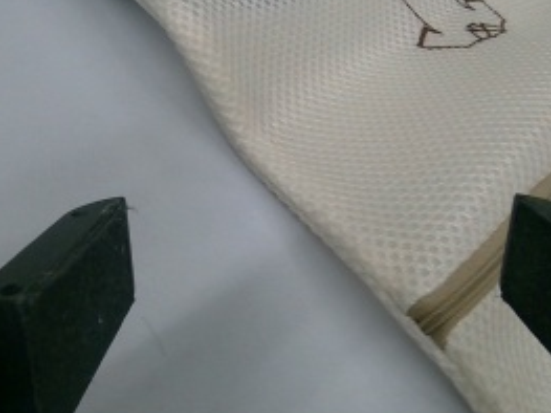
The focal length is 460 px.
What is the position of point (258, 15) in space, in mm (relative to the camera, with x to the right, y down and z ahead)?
(-7, -80, 188)

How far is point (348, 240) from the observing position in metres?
0.15

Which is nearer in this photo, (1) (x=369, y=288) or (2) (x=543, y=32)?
(1) (x=369, y=288)

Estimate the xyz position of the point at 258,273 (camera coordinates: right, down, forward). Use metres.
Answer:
(-0.005, 0.022, 0.148)

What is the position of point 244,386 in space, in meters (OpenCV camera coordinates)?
(-0.009, 0.051, 0.129)

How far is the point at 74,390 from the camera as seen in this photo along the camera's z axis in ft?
0.24

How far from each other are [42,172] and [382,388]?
0.13 m

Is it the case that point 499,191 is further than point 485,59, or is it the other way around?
point 485,59

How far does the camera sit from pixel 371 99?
0.19 metres

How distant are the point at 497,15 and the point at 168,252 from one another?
0.21m

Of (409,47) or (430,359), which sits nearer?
(430,359)

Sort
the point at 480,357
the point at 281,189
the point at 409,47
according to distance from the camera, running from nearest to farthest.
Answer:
the point at 480,357 < the point at 281,189 < the point at 409,47

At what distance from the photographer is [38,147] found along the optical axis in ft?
0.53

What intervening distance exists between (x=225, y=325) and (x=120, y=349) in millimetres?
30

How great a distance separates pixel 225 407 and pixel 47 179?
95mm

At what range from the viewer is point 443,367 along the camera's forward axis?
138 mm

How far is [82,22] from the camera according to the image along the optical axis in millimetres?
197

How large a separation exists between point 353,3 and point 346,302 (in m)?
0.14

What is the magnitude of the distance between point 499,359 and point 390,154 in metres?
0.08

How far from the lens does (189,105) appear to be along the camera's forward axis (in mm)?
180

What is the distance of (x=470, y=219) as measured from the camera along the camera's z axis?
0.522ft

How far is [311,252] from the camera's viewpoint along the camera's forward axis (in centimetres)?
15.4

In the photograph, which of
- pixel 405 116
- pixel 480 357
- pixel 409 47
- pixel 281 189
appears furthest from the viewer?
pixel 409 47
